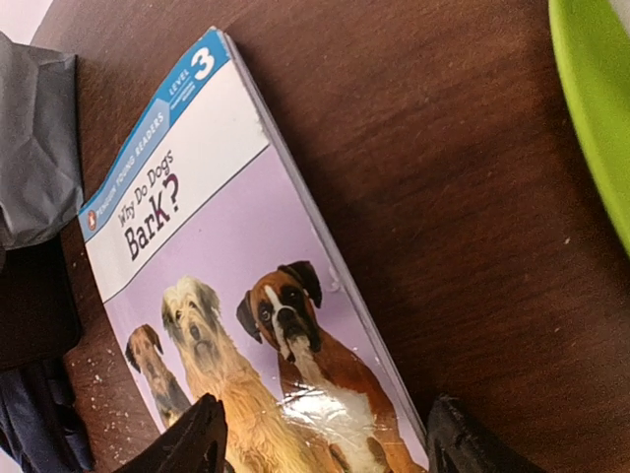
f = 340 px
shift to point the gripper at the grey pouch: 18.9 cm left, then 6.1 cm up
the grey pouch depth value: 16.6 cm
